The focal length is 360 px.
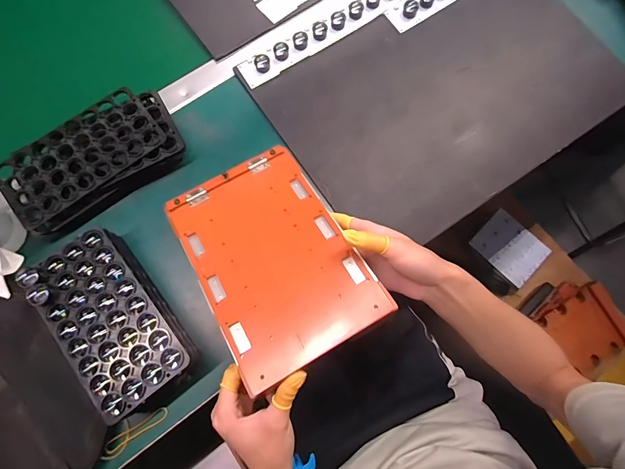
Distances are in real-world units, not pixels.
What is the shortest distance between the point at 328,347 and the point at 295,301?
5.7cm

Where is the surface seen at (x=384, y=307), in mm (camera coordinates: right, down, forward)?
(72, 73, 364)

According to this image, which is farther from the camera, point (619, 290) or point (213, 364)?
point (619, 290)

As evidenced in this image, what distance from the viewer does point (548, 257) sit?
980mm

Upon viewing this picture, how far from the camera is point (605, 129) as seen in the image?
43.84 inches

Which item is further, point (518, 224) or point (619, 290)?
point (619, 290)

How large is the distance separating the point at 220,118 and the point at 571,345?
100.3 cm

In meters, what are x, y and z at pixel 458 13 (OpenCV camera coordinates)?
(0.222, -0.337, 0.551)

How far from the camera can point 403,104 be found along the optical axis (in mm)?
520

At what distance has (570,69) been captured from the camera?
1.711ft

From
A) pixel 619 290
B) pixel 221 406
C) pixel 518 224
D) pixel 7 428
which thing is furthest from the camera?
pixel 619 290

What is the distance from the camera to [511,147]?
0.50m

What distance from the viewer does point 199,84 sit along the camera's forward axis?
1.725ft

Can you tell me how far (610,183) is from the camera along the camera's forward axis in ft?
4.08

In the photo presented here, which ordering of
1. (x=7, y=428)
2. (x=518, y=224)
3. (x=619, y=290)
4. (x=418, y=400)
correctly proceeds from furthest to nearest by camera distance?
(x=619, y=290) → (x=518, y=224) → (x=418, y=400) → (x=7, y=428)

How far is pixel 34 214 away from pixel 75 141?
100 mm

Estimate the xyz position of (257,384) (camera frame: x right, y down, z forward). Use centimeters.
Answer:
(-5.2, 14.3, 34.4)

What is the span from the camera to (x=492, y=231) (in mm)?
991

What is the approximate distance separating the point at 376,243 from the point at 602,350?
92.0 centimetres

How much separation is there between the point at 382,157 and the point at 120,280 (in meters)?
0.36

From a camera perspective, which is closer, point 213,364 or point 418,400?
point 213,364

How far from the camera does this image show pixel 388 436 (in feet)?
1.75

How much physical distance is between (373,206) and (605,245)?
1.08 meters
